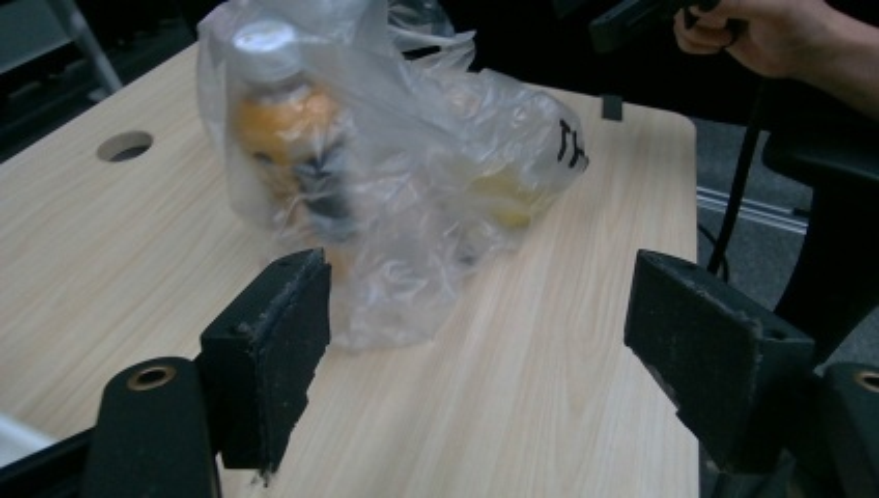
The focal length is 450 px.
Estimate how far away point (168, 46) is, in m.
1.971
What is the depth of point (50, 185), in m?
0.391
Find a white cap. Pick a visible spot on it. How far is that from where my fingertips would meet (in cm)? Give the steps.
Where the fingertips would meet: at (478, 279), depth ≈ 11.4 cm
White cap: at (264, 40), depth ≈ 21.2 cm
Ahead = object depth - fingertip depth = 21.2 - 11.4 = 9.8 cm
Right of the fingertips ≈ -9.3 cm
Down from the fingertips ≈ -10.6 cm
Total distance = √(ahead² + right² + down²) = √(9.8² + (-9.3)² + (-10.6)²) = 17.2 cm
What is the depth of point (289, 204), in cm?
25.0
